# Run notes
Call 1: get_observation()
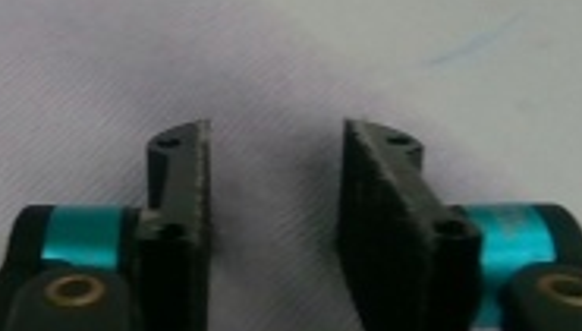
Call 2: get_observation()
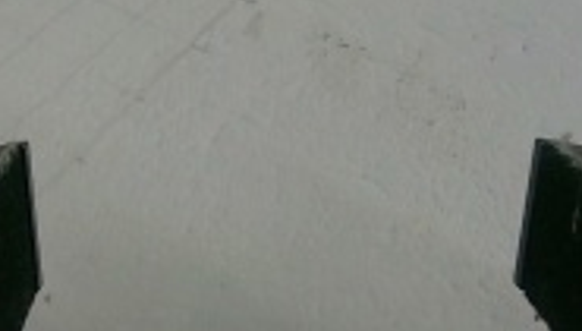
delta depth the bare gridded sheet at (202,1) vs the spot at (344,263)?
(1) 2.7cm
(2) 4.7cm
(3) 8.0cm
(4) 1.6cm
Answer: 2
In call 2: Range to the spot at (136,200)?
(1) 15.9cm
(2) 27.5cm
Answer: 1
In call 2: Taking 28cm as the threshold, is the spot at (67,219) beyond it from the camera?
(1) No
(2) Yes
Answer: 1
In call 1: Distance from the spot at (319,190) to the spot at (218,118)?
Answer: 2.3cm
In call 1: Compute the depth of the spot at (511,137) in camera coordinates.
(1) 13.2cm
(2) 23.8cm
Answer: 1
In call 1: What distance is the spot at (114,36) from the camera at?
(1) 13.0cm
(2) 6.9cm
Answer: 1
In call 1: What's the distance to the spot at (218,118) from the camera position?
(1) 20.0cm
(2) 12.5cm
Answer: 2
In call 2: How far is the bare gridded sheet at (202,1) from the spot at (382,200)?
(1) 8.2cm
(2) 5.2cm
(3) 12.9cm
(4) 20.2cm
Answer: 1
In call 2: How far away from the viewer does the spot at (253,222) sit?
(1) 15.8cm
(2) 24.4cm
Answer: 1
